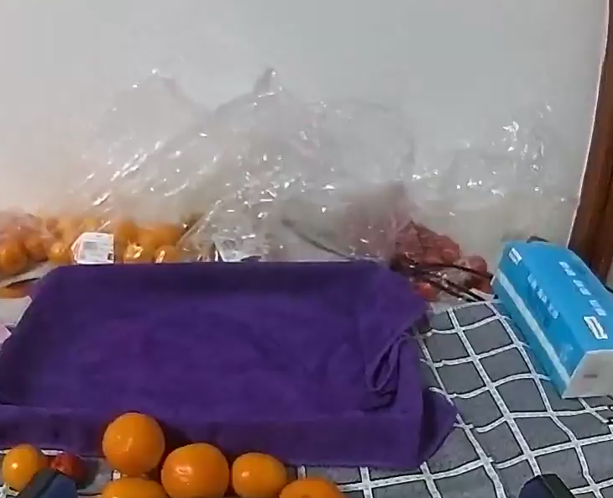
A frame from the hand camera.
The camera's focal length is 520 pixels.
The spot at pixel (262, 390) — depth? Answer in a sentence. Answer: In camera coordinates, the spot at pixel (262, 390) has a depth of 0.388 meters.
From the camera, how far is the spot at pixel (332, 308)? Answer in a sentence. Answer: Seen from the camera, the spot at pixel (332, 308) lies at a depth of 0.484 meters.
Which is further off, the spot at pixel (550, 105) or the purple tray at pixel (203, 333)? Answer in a sentence. Write 'None' for anything that's not in the picture. Answer: Seen from the camera, of the spot at pixel (550, 105) and the purple tray at pixel (203, 333) the further one is the spot at pixel (550, 105).
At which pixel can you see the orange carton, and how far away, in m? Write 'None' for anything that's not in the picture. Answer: None
